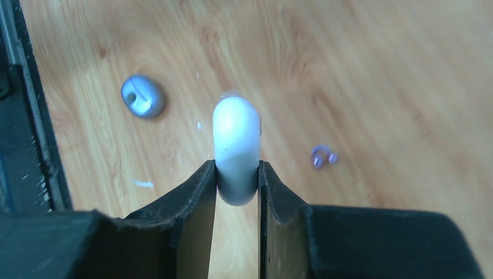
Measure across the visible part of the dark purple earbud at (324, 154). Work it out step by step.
Real span: about 2.5 cm
Opposite edges: (311, 159), (332, 152)
Span in pixels = sqrt((332 - 311)^2 + (159 - 152)^2) = 22 px
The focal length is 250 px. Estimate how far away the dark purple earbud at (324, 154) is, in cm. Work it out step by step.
Distance from the camera = focal length * real span / span in pixels = 250 * 2.5 / 22 = 28.4 cm
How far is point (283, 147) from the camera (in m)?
0.296
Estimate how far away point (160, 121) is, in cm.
33.6
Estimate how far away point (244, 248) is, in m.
0.288
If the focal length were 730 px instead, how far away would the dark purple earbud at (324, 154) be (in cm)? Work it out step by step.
Distance from the camera = focal length * real span / span in pixels = 730 * 2.5 / 22 = 83.0 cm
